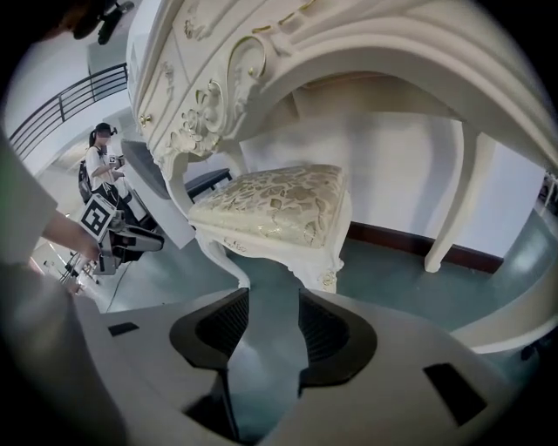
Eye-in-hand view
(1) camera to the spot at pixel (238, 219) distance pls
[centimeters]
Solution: about 20.7 cm
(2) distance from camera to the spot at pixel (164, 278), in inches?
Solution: about 28.4 in
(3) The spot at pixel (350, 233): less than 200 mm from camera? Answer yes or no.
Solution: no
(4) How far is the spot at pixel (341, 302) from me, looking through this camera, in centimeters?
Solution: about 7.7 cm
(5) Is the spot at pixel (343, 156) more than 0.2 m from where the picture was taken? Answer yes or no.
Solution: yes
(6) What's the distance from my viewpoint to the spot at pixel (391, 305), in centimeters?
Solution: about 32.7 cm
